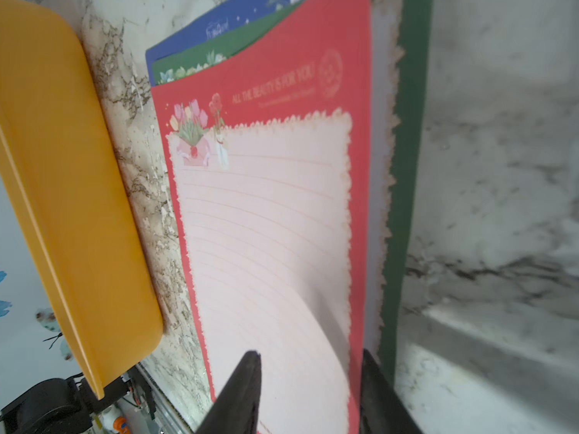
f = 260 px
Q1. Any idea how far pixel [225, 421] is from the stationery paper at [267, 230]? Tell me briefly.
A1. Just about 3.1 inches.

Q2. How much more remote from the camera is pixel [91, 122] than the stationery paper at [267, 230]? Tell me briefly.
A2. 4.3 inches.

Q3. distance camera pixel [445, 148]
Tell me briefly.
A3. Depth: 3.0 inches.

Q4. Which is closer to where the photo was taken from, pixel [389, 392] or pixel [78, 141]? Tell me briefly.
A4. Pixel [389, 392], I think.

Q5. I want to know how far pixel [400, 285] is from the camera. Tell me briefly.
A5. Around 3.7 inches.

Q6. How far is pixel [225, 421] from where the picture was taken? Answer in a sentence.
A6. It's about 2.5 inches away.

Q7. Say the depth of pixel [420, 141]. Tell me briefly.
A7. Somewhere near 3.1 inches.

